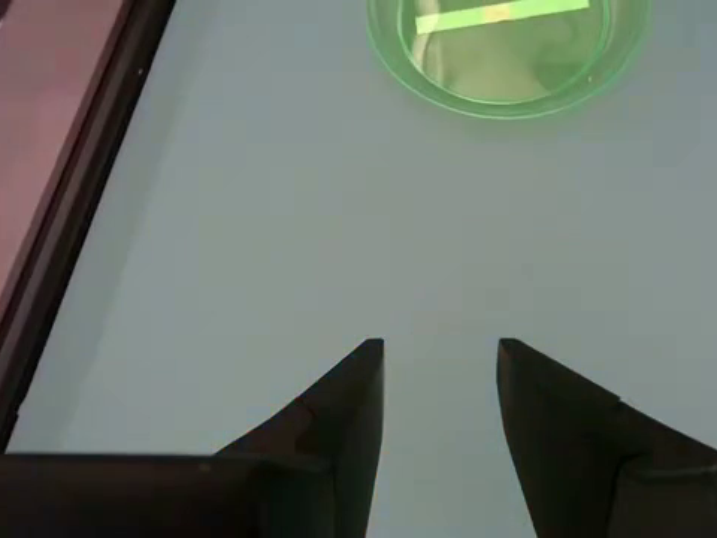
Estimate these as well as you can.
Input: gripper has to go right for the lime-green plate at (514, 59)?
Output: yes
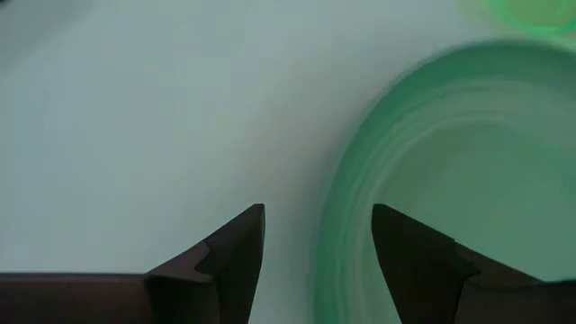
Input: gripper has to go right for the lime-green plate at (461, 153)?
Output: yes
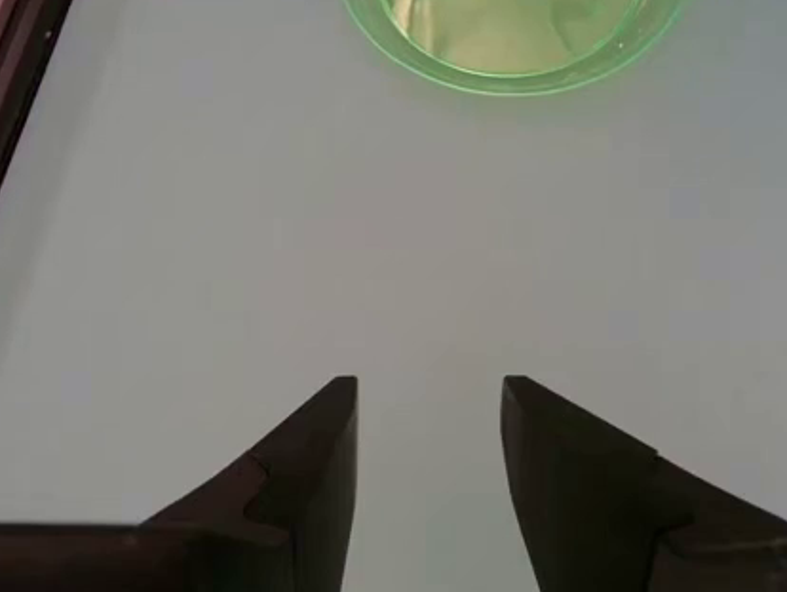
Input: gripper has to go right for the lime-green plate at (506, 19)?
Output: yes
